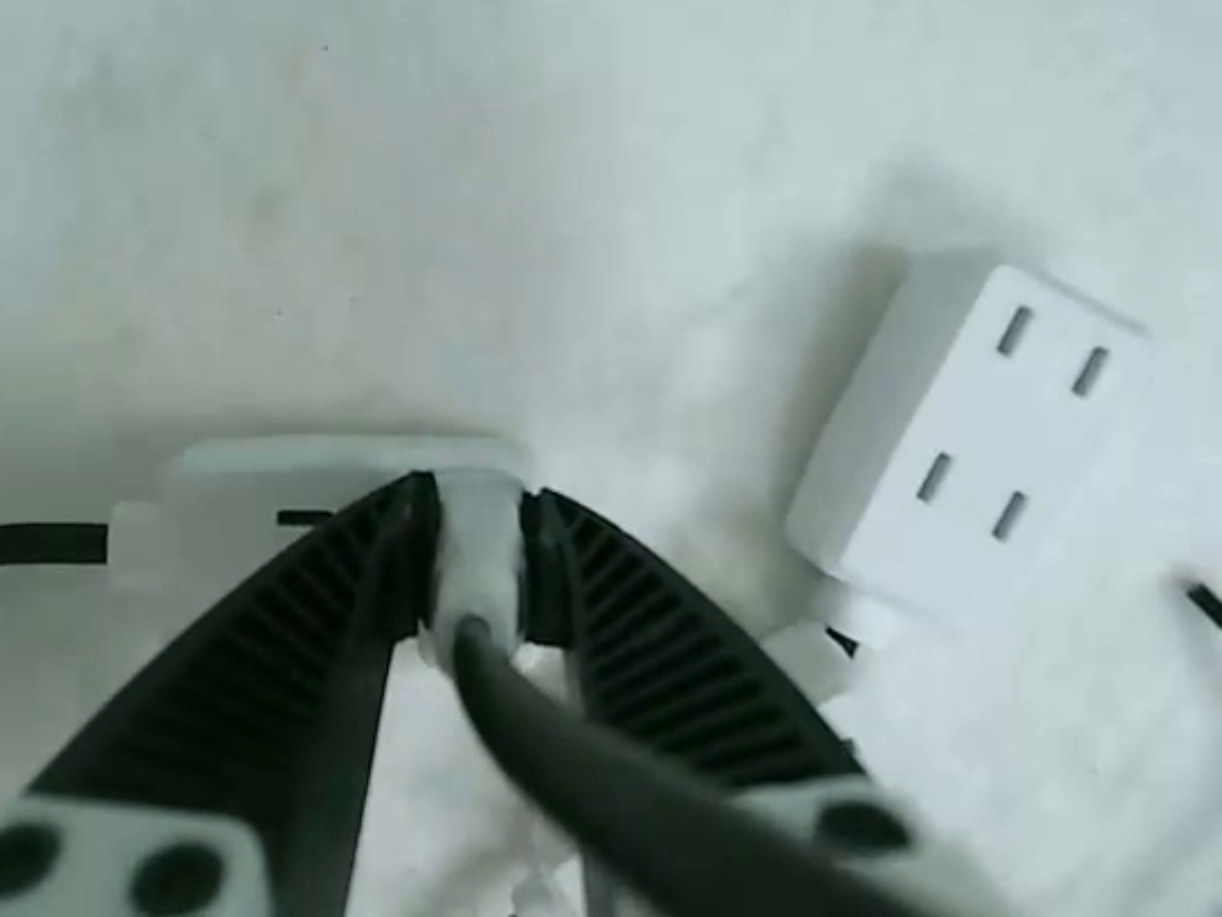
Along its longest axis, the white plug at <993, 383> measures 5.4 centimeters.
